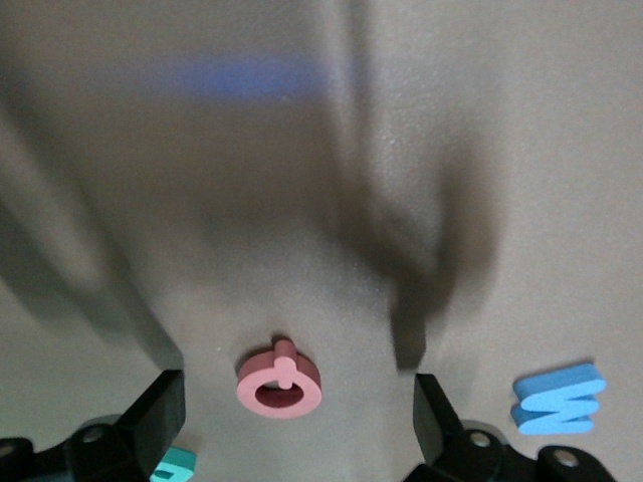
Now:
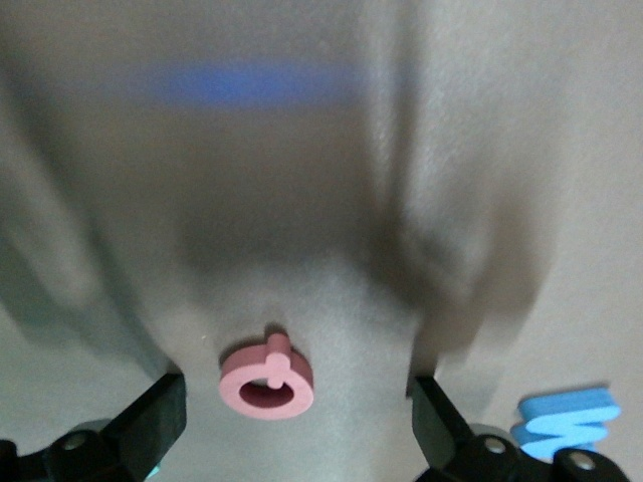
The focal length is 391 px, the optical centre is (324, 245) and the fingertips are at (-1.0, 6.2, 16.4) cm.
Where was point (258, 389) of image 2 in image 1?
[271, 391]
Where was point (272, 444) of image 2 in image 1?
[290, 441]
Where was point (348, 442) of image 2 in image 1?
[358, 434]
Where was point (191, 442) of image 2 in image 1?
[218, 445]
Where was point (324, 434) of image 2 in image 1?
[336, 428]
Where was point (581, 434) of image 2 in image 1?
[574, 408]
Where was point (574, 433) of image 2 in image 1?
[567, 408]
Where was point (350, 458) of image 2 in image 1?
[362, 449]
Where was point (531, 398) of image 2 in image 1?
[524, 378]
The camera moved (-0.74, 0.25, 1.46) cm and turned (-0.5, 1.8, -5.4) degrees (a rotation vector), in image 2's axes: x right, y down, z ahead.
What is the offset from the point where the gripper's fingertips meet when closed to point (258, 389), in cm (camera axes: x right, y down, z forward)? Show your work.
Same point in image 1: (271, 391)
Lens distortion: small
Corrected for the turn = (271, 391) rotated by (0.5, -1.8, 5.4) degrees = (245, 382)
Disparity in x = 245 − 258 = -13 px
Pixels from centre = 245 − 324 = -79 px
Depth = (focal length × move right − pixels from centre × move ahead) / disparity = (391 × (-0.74) − (-79) × 1.46) / (-13) = (-289.34 − (-115.34)) / (-13) = -174 / (-13) = 13.4 cm
Right of the camera = (x − centre x) × depth / focal length = (258 − 324) × 13.4 / 391 = -2.3 cm
Down from the camera = (y − centre y) × depth / focal length = (389 − 245) × 13.4 / 391 = 4.9 cm
From the fingertips = (right, down, depth) − fingertips = (-2.3, 4.9, 13.4) − (-1.0, 6.2, 16.4) = (-1.3, -1.3, -3.0) cm
If I closed now, would that point be between the fingertips? maybe
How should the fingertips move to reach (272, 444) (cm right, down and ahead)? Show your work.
Same point in image 1: (290, 441)
Lens distortion: small
Corrected for the turn = (290, 441) rotated by (0.5, -1.8, 5.4) degrees = (260, 433)
Disparity in x = 260 − 272 = -12 px
Pixels from centre = 260 − 324 = -64 px
Depth = (focal length × move right − pixels from centre × move ahead) / disparity = (391 × (-0.74) − (-64) × 1.46) / (-12) = (-289.34 − (-93.44)) / (-12) = -195.9 / (-12) = 16.3 cm
Right of the camera = (x − centre x) × depth / focal length = (272 − 324) × 16.3 / 391 = -2.2 cm
Down from the camera = (y − centre y) × depth / focal length = (444 − 245) × 16.3 / 391 = 8.3 cm
From the fingertips = (right, down, depth) − fingertips = (-2.2, 8.3, 16.3) − (-1.0, 6.2, 16.4) = (-1.2, 2.1, -0.1) cm
If I closed now, would that point be between the fingertips? no
